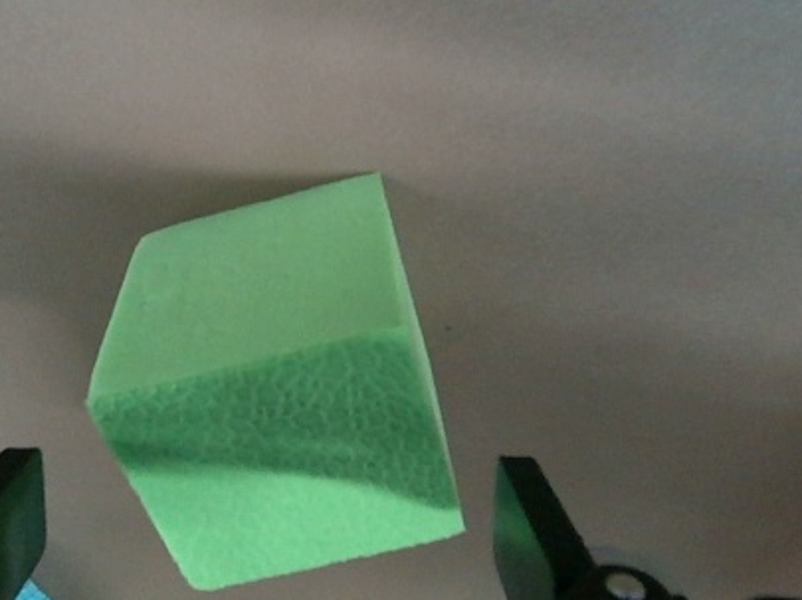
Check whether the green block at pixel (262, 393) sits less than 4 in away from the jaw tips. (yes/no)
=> Yes
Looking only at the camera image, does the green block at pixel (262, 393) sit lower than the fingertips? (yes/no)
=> No
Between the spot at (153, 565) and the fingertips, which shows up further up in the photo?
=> The fingertips
